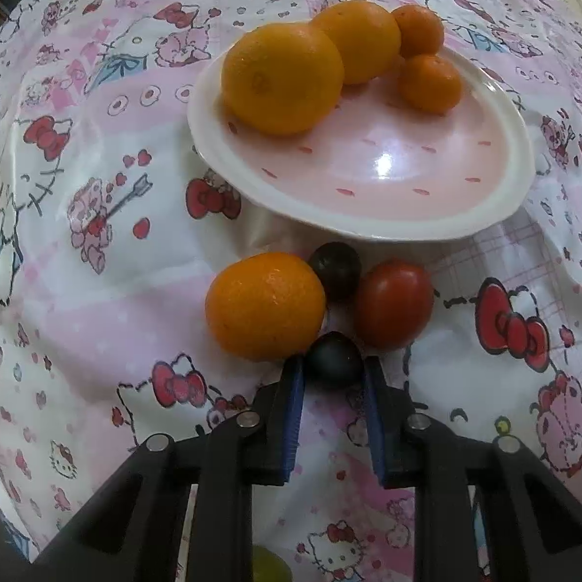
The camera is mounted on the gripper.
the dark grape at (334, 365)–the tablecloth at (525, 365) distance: 0.10 m
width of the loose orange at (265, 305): 0.04 m
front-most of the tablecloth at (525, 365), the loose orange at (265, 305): the loose orange
